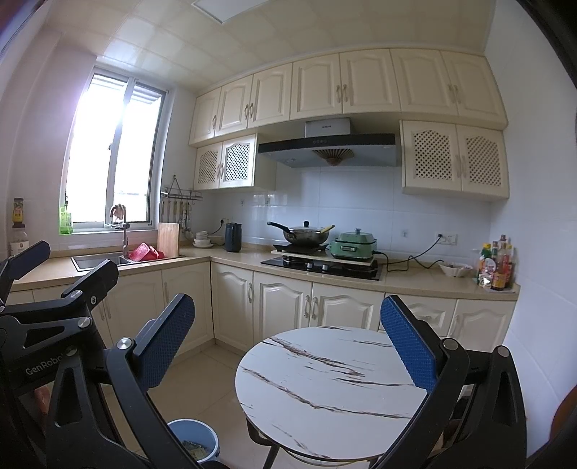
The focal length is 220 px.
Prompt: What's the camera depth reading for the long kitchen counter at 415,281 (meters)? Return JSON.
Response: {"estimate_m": 1.08}

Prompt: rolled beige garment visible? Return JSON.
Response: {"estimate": false}

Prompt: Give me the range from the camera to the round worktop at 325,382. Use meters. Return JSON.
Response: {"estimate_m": 0.46}

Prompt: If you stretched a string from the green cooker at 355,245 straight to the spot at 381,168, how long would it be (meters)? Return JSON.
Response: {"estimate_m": 0.73}

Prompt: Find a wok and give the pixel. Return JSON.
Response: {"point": [307, 235]}

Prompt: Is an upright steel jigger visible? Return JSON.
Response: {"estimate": false}

